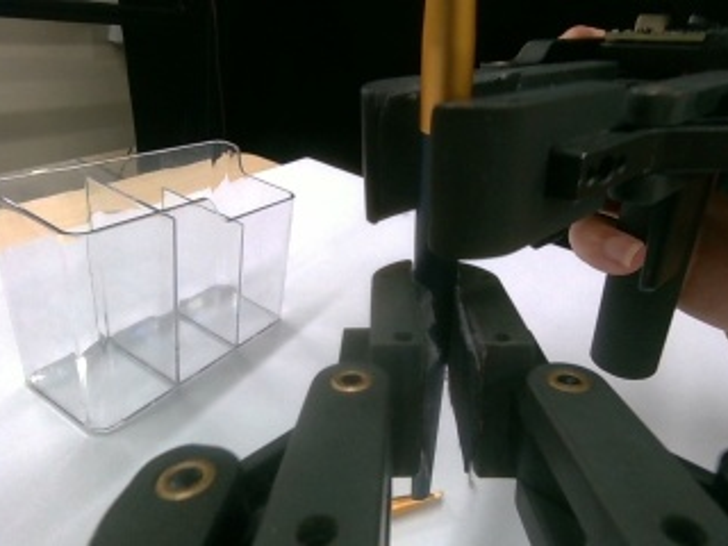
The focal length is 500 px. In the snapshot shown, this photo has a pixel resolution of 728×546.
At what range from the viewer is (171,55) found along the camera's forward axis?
1216mm

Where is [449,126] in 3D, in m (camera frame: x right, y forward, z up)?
(0.012, 0.070, 0.021)

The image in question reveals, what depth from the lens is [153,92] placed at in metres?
1.234

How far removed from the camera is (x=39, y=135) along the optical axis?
141.0cm

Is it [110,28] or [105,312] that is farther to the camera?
[110,28]

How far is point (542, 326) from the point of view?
36.1cm

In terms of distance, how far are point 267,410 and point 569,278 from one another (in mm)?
305

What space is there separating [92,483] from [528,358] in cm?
20.4

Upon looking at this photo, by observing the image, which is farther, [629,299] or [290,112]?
[290,112]

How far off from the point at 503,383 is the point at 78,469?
207 millimetres

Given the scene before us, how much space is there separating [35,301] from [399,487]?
0.571 ft

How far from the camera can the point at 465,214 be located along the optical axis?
0.074 metres

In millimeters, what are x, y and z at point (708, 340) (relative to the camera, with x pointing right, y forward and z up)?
(279, 384, -54)

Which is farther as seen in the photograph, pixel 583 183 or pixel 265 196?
pixel 265 196

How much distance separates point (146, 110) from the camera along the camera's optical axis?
1.248 m

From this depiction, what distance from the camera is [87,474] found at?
206 millimetres

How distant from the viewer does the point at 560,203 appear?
8.1 cm

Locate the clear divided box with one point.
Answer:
[130, 283]
